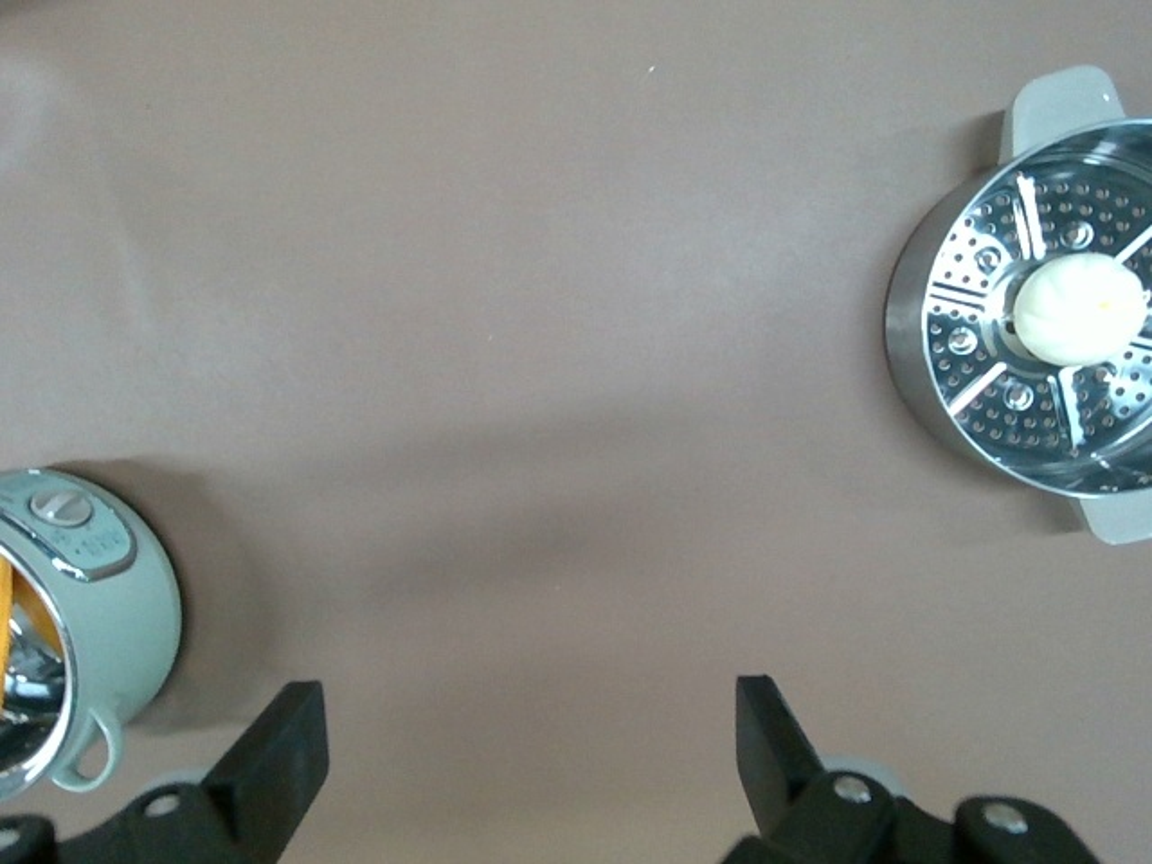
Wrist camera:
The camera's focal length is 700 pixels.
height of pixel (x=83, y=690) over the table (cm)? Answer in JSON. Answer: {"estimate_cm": 12.9}
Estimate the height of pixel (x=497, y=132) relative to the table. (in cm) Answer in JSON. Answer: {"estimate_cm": 0.0}
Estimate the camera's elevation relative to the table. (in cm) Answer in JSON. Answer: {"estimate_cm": 55.6}
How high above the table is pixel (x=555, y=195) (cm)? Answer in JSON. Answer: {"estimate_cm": 0.0}
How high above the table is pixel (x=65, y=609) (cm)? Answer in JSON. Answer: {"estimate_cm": 12.7}
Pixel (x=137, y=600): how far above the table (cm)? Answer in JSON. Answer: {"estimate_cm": 7.0}
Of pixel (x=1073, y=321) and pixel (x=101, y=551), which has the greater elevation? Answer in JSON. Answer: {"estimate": "pixel (x=101, y=551)"}
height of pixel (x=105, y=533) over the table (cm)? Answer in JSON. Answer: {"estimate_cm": 7.2}
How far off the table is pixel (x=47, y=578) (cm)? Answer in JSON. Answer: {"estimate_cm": 12.7}
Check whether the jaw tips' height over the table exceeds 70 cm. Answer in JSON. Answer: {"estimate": false}
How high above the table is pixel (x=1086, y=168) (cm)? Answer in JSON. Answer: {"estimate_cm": 1.6}
